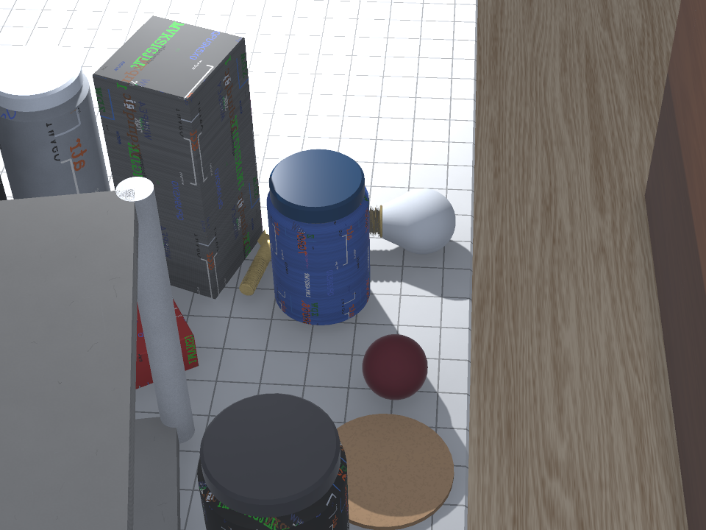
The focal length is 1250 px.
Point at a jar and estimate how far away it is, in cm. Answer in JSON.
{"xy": [319, 236], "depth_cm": 84.6}
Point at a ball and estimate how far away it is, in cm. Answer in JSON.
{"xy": [395, 366], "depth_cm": 83.2}
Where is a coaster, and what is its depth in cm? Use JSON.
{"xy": [394, 471], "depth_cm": 81.3}
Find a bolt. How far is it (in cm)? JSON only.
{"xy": [257, 265], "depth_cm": 94.1}
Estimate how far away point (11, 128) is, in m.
0.91
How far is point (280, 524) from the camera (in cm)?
65.9
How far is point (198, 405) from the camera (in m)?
0.86
